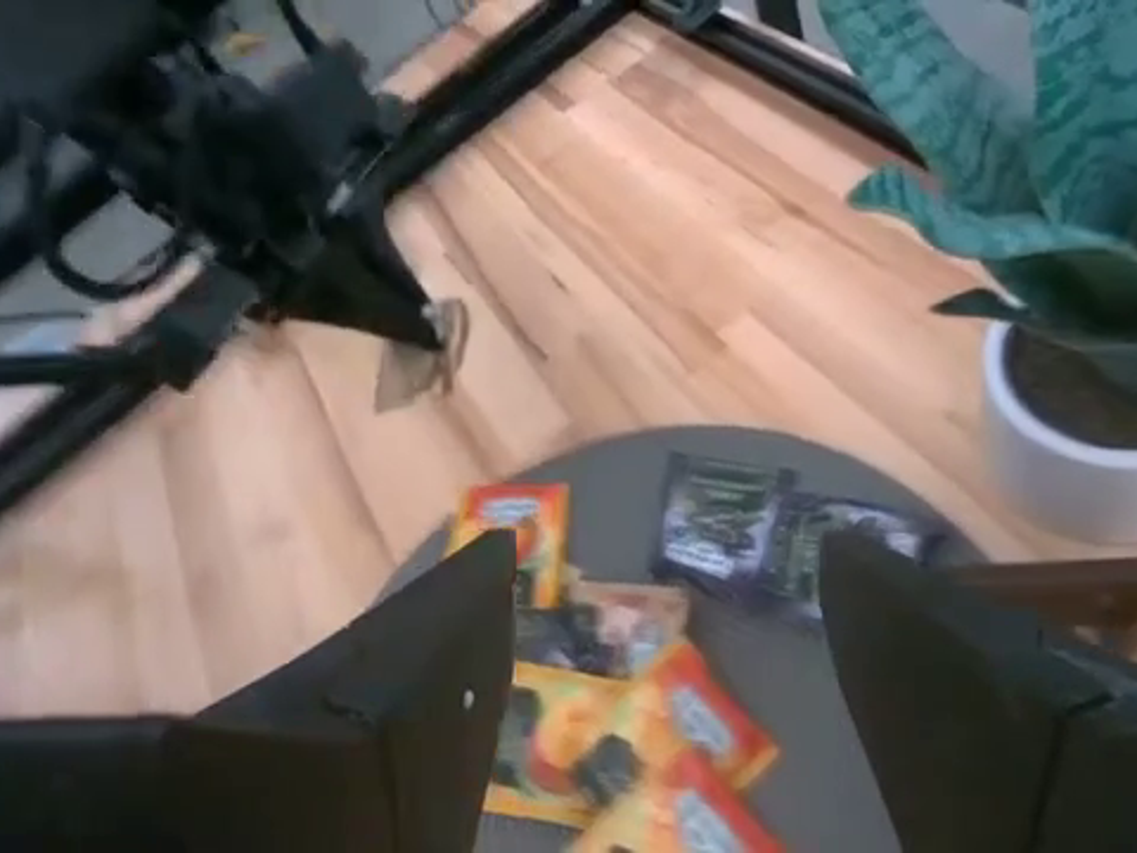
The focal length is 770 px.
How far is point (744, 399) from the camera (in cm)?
41.5
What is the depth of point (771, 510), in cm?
37.5
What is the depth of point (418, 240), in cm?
60.1
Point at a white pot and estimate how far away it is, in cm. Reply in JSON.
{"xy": [1109, 496], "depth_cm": 28.1}
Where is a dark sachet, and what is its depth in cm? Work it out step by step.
Pixel: (723, 494)
Edges: (712, 592), (732, 463)
Apparent size = sqrt((732 - 712)**2 + (592 - 463)**2) = 131 px
True size ~ 6.8 cm
Distance from the camera = focal length * true size / apparent size = 770 * 6.8 / 131 = 40.0 cm
